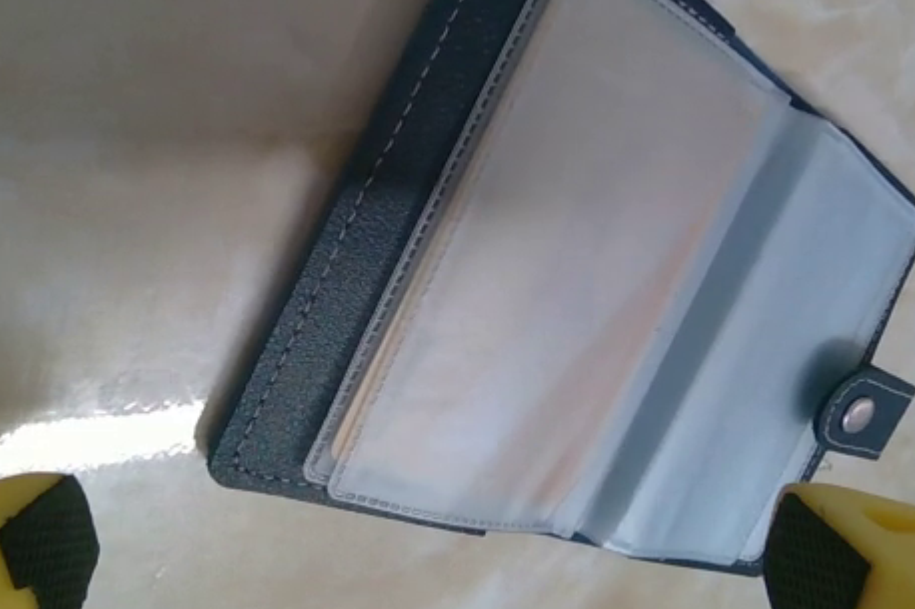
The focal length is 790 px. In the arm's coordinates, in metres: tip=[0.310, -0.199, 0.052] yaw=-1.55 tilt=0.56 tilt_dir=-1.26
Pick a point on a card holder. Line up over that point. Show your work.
Card holder: at (596, 278)
Where the gripper would land: (313, 395)
Gap right in the picture ≈ 0.052 m
Gap up in the picture ≈ 0.011 m
Picture right, in the arm's axes = (cos(yaw), sin(yaw)) = (cos(-1.55), sin(-1.55)) = (0.021, -1.000)
Picture up, in the arm's axes = (-sin(yaw), cos(yaw)) = (1.000, 0.021)
Move = gap right × picture right + gap up × picture up = 0.052 × (0.021, -1.000) + 0.011 × (1.000, 0.021) = (0.012, -0.052) m
Target = tip + move = (0.310, -0.199) + (0.012, -0.052) = (0.322, -0.251) m
Distance to move = √(0.012² + (-0.052)²) = 0.053 m
Lined up already (within 0.02 m)? 0.053 ≥ 0.02, so no
